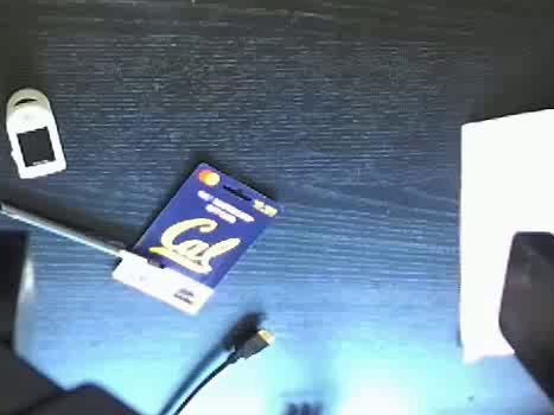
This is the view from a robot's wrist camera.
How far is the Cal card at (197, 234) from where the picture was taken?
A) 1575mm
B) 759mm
B
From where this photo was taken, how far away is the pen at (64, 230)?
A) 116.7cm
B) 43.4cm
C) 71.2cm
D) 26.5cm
C
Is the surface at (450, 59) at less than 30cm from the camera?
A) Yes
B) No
B
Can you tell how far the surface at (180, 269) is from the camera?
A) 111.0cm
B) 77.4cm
B
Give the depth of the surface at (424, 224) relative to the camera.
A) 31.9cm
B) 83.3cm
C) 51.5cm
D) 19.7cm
B
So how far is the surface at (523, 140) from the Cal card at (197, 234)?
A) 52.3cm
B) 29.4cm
B
